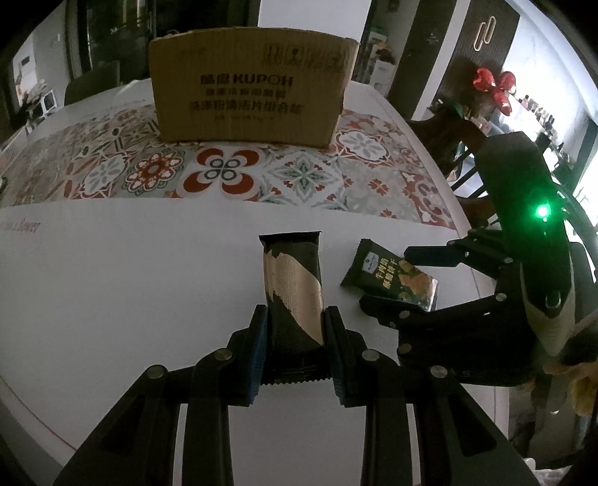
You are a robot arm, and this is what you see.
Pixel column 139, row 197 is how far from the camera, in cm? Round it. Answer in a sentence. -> The depth of pixel column 139, row 197 is 20 centimeters.
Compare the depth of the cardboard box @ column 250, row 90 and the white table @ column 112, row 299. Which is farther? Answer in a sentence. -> Of the cardboard box @ column 250, row 90 and the white table @ column 112, row 299, the one farther from the camera is the cardboard box.
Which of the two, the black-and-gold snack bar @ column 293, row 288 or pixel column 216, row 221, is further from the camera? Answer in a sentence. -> For the black-and-gold snack bar @ column 293, row 288 versus pixel column 216, row 221, the deeper object is pixel column 216, row 221.
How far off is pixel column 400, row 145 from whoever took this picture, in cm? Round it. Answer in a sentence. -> Pixel column 400, row 145 has a depth from the camera of 33 centimeters.
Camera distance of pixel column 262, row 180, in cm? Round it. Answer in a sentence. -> The distance between the lens and pixel column 262, row 180 is 23 centimeters.
